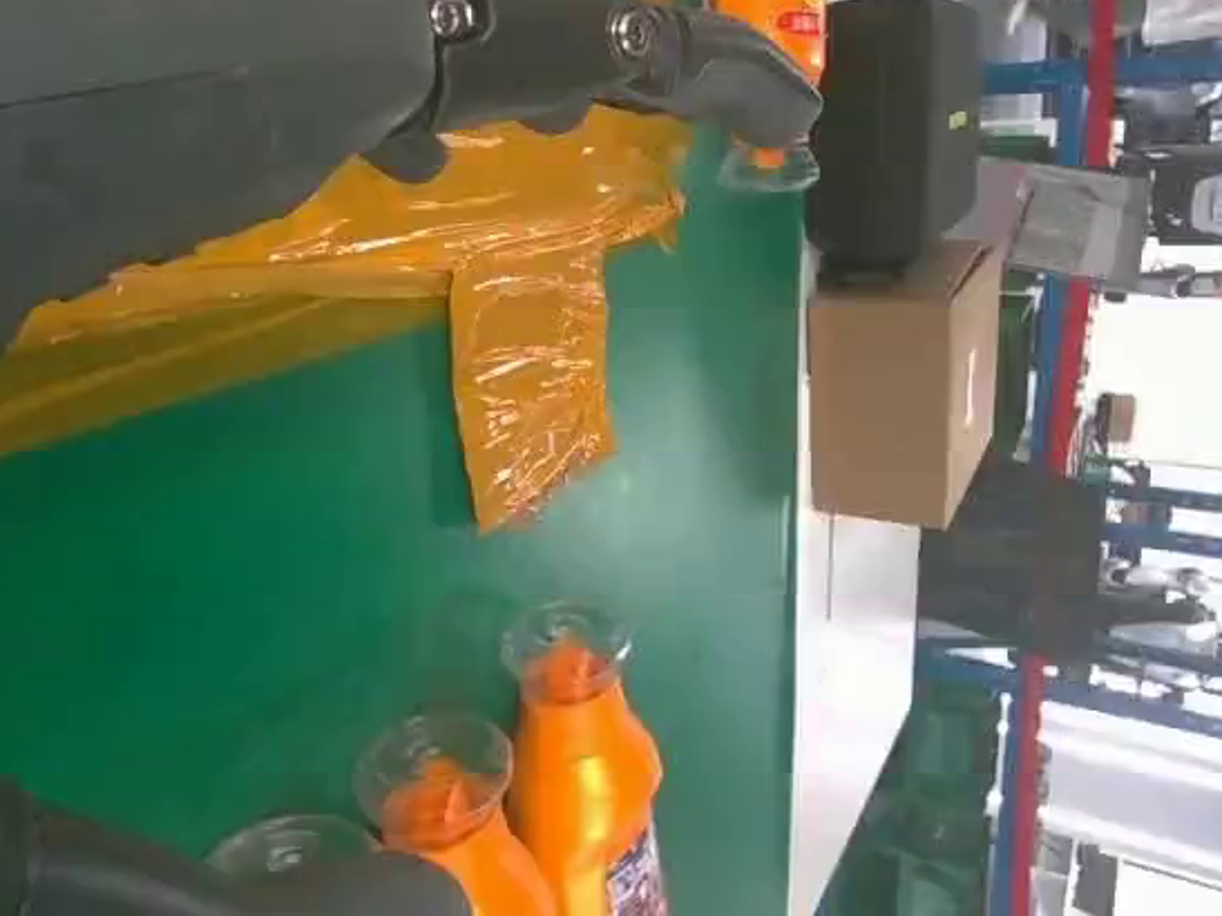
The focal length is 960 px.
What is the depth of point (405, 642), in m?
0.399
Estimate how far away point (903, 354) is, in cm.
78.3
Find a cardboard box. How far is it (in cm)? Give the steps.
Position in the image: (899, 336)
Endpoints: (891, 521), (905, 276)
Span in the image = sqrt((905 - 891)^2 + (521 - 276)^2) = 245 px
Actual span ≈ 21.2 cm
Depth = focal length * actual span / span in the image = 960 * 21.2 / 245 = 83.1 cm
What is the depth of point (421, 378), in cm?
39.6
